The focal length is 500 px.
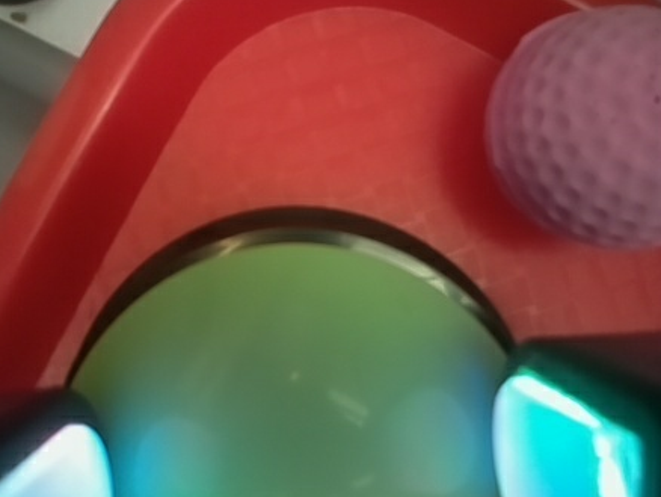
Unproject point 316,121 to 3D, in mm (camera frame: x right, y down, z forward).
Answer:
(-3, -25, 99)

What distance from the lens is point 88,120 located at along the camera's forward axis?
0.269 feet

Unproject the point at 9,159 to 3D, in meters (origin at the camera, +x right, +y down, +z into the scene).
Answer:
(-0.107, -0.030, 0.157)

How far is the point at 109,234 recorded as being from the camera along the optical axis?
0.308 ft

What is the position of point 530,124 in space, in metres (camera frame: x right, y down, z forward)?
(0.030, -0.018, 0.074)

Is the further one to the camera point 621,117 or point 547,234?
point 547,234

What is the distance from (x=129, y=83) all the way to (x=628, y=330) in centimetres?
10.6

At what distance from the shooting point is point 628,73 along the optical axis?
6.6cm

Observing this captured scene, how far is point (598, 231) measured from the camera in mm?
75

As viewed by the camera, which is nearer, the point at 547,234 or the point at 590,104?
the point at 590,104

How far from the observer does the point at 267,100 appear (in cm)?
9.8

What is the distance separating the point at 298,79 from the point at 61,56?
0.177ft

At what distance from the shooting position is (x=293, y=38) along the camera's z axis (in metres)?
0.099

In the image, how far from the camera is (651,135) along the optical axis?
0.065 meters

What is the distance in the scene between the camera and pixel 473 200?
99mm

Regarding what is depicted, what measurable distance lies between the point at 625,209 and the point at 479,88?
0.042m

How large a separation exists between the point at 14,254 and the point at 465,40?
0.308ft

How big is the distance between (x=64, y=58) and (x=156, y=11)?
3.5 cm

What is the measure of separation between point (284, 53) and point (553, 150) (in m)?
0.055

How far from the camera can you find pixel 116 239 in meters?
0.096
